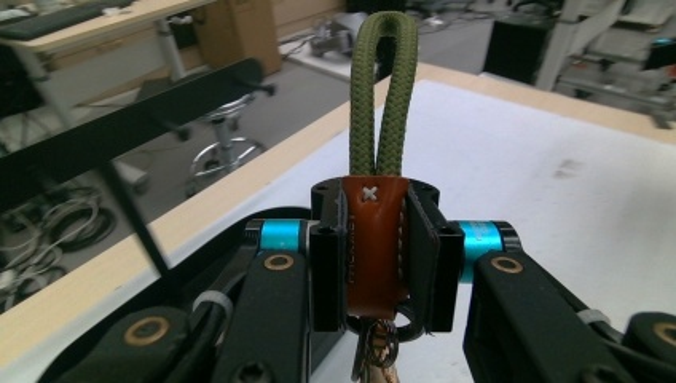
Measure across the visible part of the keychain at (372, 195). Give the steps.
Real size ≈ 1.6 cm
Edge pixels: (344, 195), (403, 197)
Size in pixels = √((403 − 344)² + (197 − 195)²) = 59 px
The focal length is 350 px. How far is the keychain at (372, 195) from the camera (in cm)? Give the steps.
Distance from the camera = focal length × real size / size in pixels = 350 × 1.6 / 59 = 9.5 cm
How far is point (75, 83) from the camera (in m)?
1.47
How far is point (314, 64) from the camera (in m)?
2.42
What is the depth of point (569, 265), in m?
0.33
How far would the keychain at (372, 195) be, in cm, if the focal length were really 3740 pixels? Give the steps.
Distance from the camera = focal length × real size / size in pixels = 3740 × 1.6 / 59 = 101.4 cm
